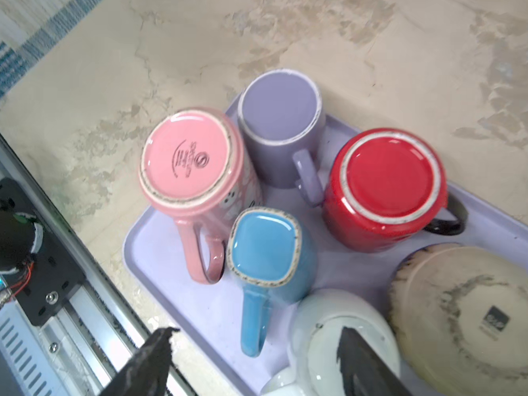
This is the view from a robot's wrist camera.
Work out where to send the fingers, relative to themselves, to reach the lavender mug at (282,118). Give it in metres.
0.026m to the right, 0.039m up and 0.172m forward.

Along the gripper's pointing direction, would the pink mug at (197,177) lie beyond a 0.06m advance?
Yes.

How much further along its pointing direction must the tool tip go to reach the level of the lilac tray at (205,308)? Give it in metres.
0.137m.

Would you need to slide right to line up with the pink mug at (197,177)?
No.

Report the depth value at the blue mug at (271,257). Give it in metres.
0.181m.

